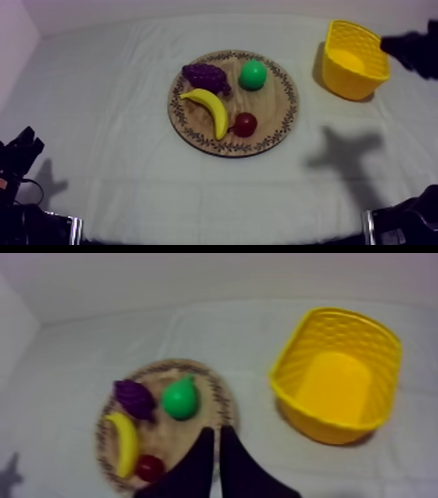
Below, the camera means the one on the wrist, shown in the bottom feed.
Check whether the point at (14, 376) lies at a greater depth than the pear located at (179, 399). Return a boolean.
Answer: True
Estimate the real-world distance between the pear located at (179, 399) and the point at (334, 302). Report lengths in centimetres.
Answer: 43.7 cm
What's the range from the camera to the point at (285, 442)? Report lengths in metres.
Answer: 0.402 m
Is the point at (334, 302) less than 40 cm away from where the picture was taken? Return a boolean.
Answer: False
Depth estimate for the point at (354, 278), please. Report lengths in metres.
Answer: 0.509 m
